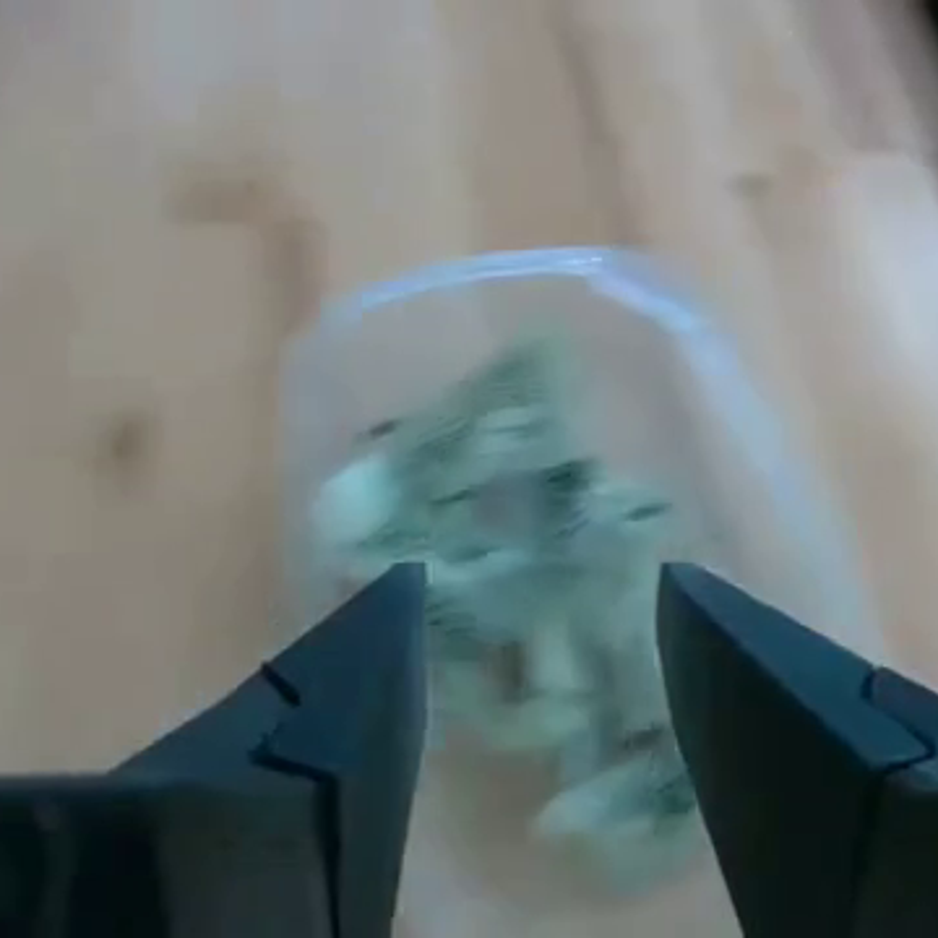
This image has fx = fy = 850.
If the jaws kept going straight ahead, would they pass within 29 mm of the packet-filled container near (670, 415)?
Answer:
no
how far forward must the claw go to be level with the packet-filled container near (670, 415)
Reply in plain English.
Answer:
The packet-filled container near (670, 415): 123 mm.
